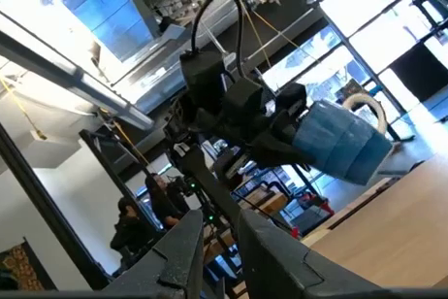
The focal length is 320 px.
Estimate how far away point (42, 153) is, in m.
3.514
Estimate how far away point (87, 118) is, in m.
3.580
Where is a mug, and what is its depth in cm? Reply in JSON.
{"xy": [339, 141], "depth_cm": 37.1}
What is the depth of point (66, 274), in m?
3.103
